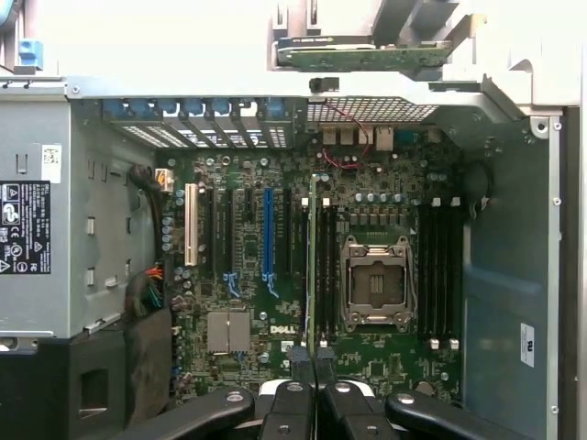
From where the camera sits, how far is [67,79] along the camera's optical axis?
24.1 cm

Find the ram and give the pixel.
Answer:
(312,266)

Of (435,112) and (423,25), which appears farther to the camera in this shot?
(423,25)

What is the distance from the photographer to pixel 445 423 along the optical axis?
8.1 cm

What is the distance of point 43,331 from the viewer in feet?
0.80

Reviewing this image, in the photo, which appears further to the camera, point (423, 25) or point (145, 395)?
point (423, 25)

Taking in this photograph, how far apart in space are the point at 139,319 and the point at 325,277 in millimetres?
185

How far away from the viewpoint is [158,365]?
0.33 m

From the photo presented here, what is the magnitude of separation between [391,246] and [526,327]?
0.14 meters

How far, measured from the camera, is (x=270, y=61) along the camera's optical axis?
0.40 meters

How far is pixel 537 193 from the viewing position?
254 millimetres

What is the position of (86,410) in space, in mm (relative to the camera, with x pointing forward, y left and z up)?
(257, 149, -134)

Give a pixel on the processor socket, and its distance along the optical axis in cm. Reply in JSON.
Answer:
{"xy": [376, 285], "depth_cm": 38.5}

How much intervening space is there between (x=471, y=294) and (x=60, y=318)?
1.194ft

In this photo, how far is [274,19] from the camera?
0.38m

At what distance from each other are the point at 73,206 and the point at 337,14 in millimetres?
335

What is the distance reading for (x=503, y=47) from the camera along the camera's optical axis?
40.7 centimetres

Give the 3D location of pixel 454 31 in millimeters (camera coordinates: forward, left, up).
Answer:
(312, -141, 168)

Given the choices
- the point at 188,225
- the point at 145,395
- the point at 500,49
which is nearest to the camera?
the point at 145,395
